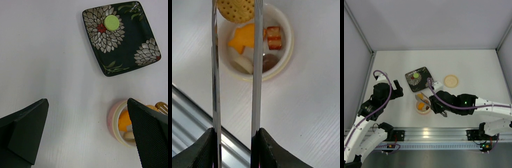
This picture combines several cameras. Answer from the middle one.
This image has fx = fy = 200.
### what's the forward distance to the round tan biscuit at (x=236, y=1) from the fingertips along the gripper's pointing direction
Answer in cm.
12.1

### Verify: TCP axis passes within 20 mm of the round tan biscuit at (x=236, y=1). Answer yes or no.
no

